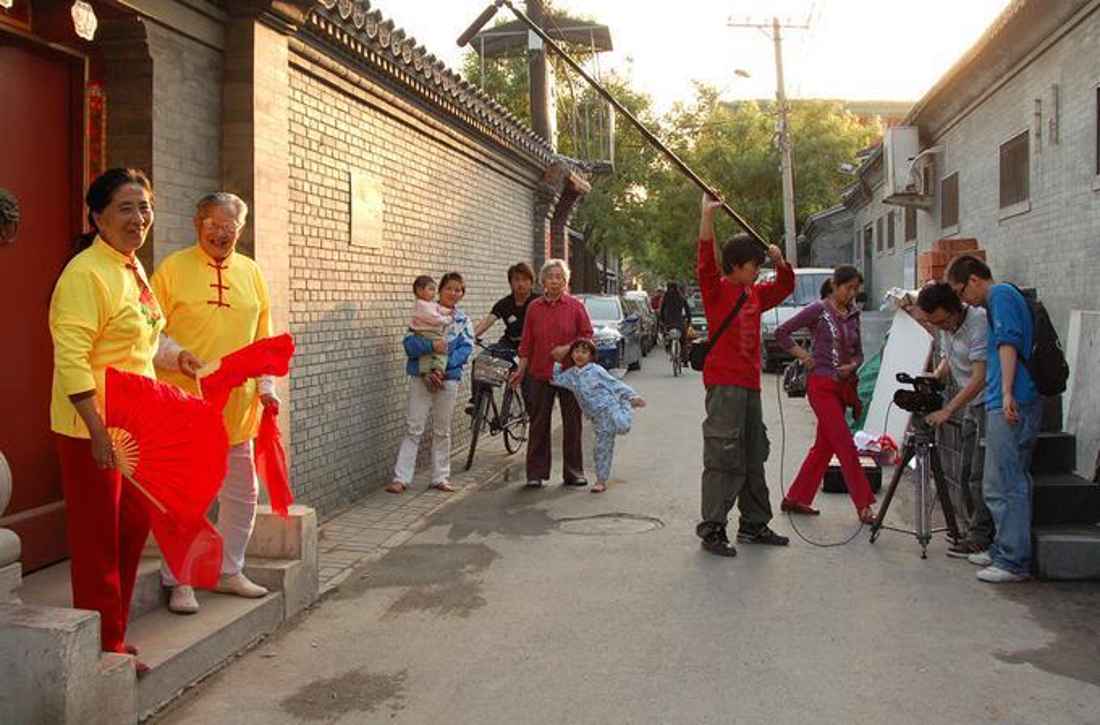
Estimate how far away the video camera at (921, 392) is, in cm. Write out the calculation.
Endpoints: (893, 398), (944, 398)
Real span ≈ 31.8 cm
Span in pixels = 944 - 893 = 51 px
Focal length ≈ 1030 px
Depth = focal length * real span / span in pixels = 1030 * 31.8 / 51 = 642.2 cm
